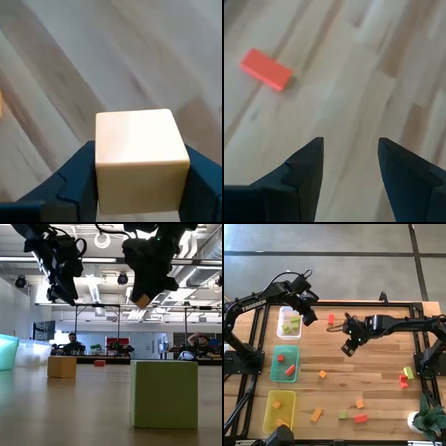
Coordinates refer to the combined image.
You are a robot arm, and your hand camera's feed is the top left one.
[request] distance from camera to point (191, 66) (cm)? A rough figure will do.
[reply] About 24 cm.
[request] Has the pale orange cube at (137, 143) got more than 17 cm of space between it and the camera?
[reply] No.
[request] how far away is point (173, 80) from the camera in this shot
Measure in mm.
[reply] About 246 mm.
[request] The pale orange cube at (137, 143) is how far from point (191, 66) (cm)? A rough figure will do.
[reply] About 18 cm.
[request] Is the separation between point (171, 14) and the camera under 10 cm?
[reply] No.
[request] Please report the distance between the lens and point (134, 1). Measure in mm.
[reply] About 256 mm.
